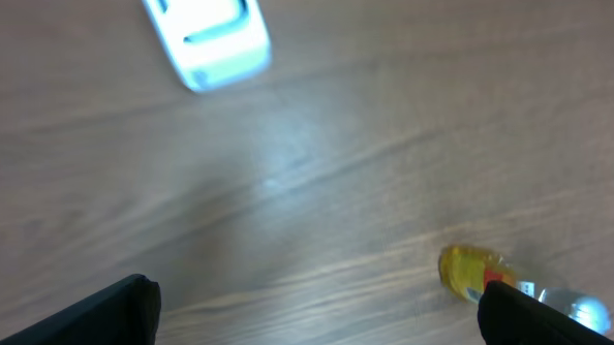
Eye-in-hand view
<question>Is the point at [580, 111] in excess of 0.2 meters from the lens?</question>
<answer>Yes</answer>
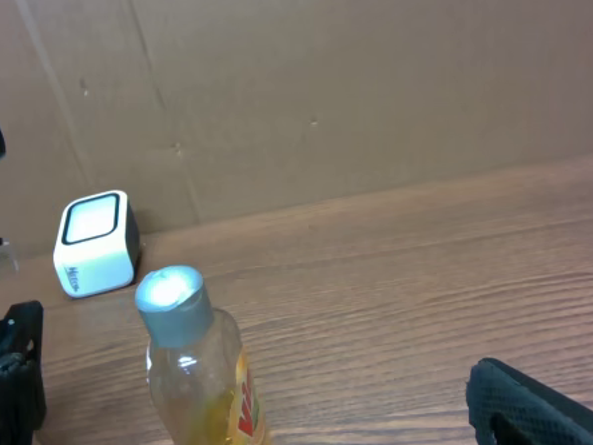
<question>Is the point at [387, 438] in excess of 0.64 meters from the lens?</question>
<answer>No</answer>
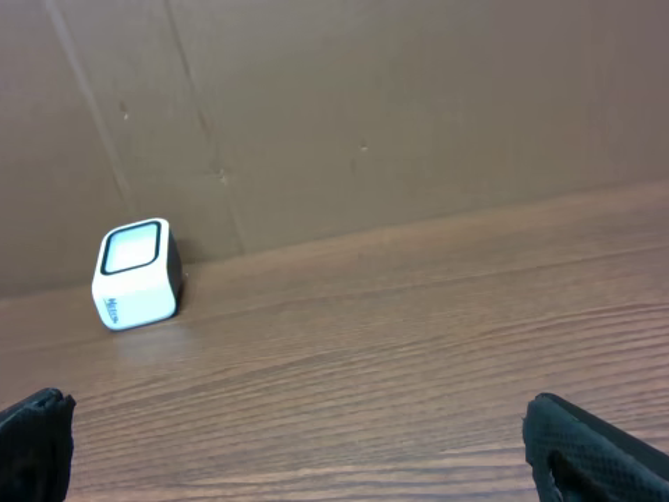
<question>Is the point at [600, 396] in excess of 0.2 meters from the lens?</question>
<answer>Yes</answer>
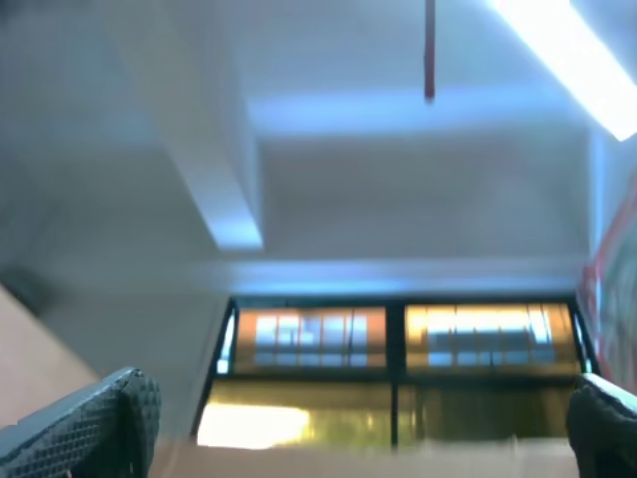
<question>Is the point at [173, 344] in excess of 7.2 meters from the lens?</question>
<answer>No</answer>
